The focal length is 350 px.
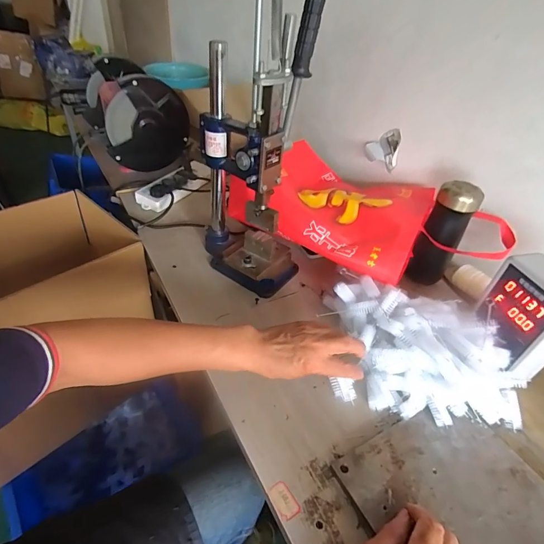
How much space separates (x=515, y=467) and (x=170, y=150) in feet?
3.277

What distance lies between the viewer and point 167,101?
2.925ft

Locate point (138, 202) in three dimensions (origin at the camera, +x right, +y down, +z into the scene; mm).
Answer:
(-332, -173, 854)

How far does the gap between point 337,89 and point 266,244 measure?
0.672 m

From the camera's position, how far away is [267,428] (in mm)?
467

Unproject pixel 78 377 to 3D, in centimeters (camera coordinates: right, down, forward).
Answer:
(-22.0, 11.9, 38.6)

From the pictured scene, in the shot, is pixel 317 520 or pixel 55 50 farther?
pixel 55 50

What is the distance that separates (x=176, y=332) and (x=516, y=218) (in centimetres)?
66.2

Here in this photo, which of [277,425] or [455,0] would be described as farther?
[455,0]

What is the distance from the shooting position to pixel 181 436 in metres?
1.073

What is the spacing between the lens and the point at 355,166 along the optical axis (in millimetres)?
1030

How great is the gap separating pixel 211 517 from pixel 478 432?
39.4 cm

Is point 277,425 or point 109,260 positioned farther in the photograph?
point 109,260

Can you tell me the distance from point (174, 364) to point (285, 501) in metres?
0.205

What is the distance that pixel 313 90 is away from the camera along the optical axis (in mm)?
1129

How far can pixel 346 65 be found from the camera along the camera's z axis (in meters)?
1.018

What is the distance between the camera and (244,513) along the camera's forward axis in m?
0.554

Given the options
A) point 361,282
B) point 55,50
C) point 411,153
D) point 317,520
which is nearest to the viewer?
point 317,520

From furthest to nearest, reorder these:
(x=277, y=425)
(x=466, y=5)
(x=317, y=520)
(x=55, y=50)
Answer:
(x=55, y=50), (x=466, y=5), (x=277, y=425), (x=317, y=520)

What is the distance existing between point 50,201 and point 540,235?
3.418 feet

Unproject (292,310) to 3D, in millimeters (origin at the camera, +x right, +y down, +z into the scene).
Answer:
(37, 70, 637)

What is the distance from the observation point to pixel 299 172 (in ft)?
2.908

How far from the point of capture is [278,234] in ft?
2.427
